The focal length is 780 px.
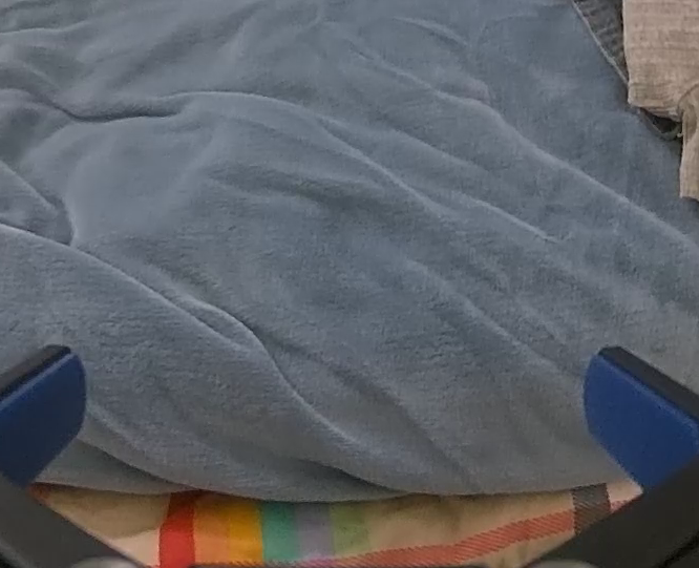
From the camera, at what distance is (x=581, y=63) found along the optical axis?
439mm

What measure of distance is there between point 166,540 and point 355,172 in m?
0.215

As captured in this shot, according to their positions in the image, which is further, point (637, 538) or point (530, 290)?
point (530, 290)

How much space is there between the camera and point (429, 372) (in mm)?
360

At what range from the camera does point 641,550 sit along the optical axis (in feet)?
0.216

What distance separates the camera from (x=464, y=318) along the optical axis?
1.202 feet

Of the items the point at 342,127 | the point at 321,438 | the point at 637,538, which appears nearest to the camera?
the point at 637,538

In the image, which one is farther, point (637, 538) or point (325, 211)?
point (325, 211)

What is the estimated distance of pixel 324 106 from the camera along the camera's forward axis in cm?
45.4

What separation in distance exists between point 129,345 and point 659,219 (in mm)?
276

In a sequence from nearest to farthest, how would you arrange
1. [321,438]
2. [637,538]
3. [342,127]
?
1. [637,538]
2. [321,438]
3. [342,127]

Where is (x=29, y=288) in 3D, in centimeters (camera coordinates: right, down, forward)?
(-16.7, 0.6, 38.7)

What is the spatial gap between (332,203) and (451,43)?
0.456ft

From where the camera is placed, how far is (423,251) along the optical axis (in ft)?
1.270

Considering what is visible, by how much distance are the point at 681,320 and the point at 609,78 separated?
15.8 cm

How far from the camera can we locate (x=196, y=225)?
41.2 centimetres

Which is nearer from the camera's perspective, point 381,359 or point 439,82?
point 381,359

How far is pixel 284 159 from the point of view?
16.80 inches

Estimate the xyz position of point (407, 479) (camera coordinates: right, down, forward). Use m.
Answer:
(0.027, 0.091, 0.355)

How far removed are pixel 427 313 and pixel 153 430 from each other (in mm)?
141

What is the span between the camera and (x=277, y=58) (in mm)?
485

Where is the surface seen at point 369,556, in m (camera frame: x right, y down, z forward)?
(0.010, 0.129, 0.352)

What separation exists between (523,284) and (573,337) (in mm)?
37
